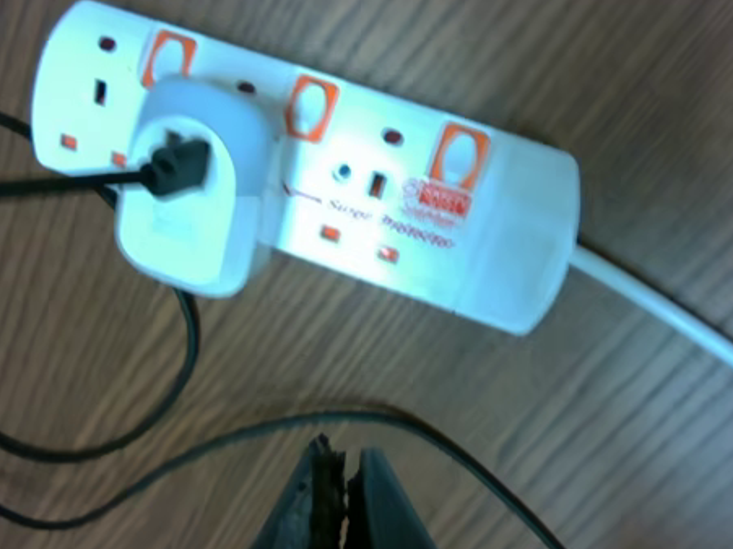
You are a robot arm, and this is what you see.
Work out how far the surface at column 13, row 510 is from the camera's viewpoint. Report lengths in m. The camera sees the surface at column 13, row 510 at a depth of 0.300 m.
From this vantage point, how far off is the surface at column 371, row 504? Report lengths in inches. In camera coordinates, the surface at column 371, row 504 has a depth of 2.7 in.
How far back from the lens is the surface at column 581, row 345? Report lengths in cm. The distance from the camera to the surface at column 581, row 345 is 21.4 cm.
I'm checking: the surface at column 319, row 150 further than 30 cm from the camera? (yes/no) no
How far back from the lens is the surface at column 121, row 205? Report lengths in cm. The estimated depth of the surface at column 121, row 205 from the camera is 16.9 cm.
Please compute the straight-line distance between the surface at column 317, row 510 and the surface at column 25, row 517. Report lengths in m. Measured point to point, the surface at column 317, row 510 and the surface at column 25, row 517 are 0.318 m apart.
